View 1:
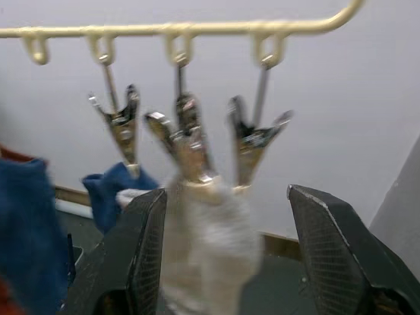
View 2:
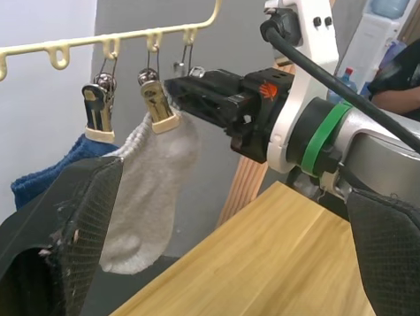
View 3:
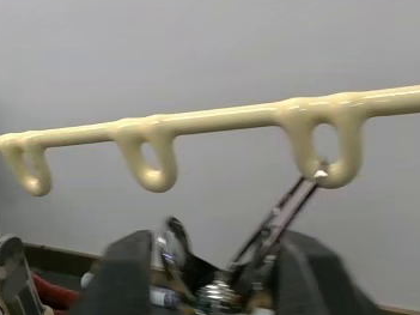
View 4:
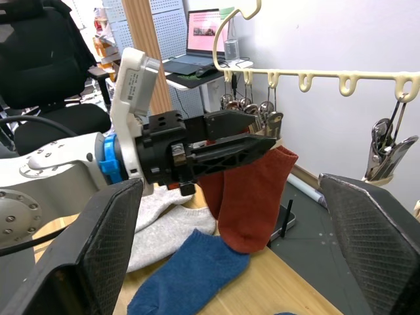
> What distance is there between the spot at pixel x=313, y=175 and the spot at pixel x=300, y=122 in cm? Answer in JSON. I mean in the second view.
{"result_cm": 3.6}
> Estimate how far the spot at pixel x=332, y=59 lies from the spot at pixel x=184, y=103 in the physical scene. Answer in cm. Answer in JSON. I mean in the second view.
{"result_cm": 10.1}
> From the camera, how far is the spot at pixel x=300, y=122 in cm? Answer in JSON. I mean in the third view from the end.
{"result_cm": 21.8}
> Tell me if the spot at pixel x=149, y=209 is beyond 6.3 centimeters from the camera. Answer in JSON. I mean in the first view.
{"result": true}
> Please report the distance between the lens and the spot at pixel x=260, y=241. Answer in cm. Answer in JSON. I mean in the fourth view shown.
{"result_cm": 35.3}
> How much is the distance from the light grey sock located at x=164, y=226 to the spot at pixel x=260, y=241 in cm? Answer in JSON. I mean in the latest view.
{"result_cm": 15.7}
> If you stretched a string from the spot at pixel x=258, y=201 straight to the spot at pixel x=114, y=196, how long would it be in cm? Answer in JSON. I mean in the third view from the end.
{"result_cm": 48.6}
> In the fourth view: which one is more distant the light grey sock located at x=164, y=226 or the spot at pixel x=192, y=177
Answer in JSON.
{"result": "light grey sock located at x=164, y=226"}
